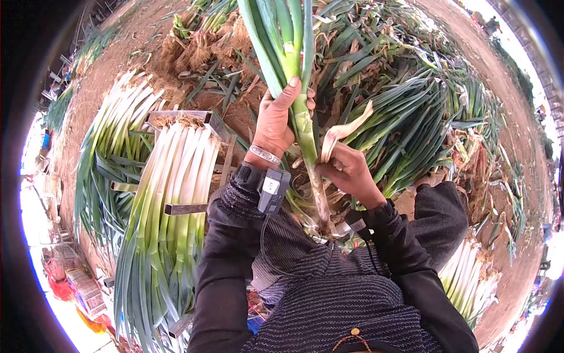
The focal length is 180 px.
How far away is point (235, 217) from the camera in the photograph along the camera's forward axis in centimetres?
28.0

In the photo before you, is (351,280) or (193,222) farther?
(193,222)

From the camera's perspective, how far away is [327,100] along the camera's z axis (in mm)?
793

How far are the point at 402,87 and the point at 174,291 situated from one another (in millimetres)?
1230

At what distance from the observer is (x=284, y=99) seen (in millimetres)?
255

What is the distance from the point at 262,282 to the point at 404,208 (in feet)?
2.439

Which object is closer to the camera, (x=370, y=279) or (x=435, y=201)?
(x=370, y=279)

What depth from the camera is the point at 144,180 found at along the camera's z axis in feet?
1.472

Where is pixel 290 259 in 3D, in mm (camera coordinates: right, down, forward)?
(-17, 173, 380)

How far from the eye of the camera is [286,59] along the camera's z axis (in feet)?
0.784

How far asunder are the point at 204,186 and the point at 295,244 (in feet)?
1.170

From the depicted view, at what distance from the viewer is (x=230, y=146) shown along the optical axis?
0.604 metres

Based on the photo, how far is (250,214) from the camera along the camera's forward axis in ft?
0.962

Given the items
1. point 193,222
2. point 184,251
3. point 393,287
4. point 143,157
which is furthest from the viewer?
point 143,157

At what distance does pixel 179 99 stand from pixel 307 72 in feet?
2.709

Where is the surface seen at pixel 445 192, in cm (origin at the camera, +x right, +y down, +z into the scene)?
(53.9, 3.9, 50.2)

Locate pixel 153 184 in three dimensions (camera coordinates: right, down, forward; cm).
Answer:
(-45.2, 0.8, 42.9)

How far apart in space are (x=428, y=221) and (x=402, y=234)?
0.250 metres

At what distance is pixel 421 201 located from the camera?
1.887ft

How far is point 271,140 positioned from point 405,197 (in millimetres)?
757

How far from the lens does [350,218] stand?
0.334 metres

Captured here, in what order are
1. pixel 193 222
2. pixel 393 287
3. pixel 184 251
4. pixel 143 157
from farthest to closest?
pixel 143 157
pixel 193 222
pixel 184 251
pixel 393 287

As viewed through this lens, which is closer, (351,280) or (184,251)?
(351,280)
